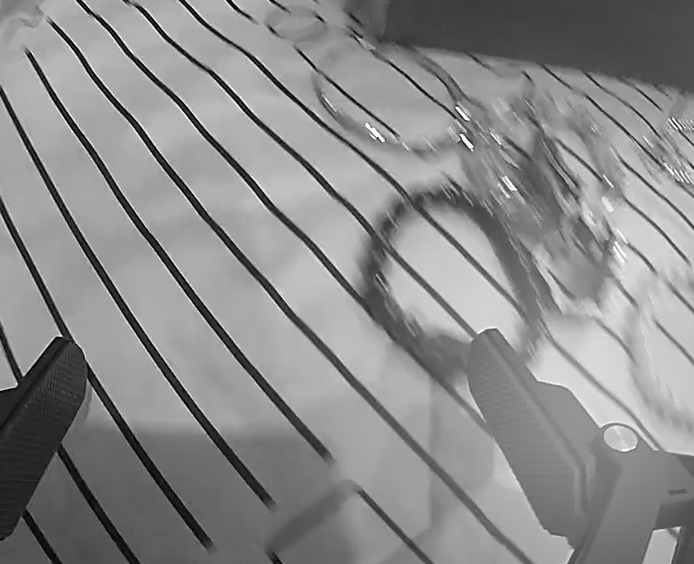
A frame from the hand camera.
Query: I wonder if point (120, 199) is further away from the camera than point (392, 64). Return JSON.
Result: {"result": false}
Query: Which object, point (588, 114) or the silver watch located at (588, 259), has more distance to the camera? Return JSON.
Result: {"result": "point (588, 114)"}
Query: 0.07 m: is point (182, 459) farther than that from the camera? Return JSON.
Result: {"result": true}
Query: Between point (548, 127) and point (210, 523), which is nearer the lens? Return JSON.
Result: {"result": "point (210, 523)"}
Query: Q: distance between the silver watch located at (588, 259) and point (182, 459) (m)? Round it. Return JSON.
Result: {"result_m": 0.14}
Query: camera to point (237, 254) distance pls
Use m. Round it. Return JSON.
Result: {"result_m": 0.15}
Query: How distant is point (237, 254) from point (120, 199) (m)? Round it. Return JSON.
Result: {"result_m": 0.04}
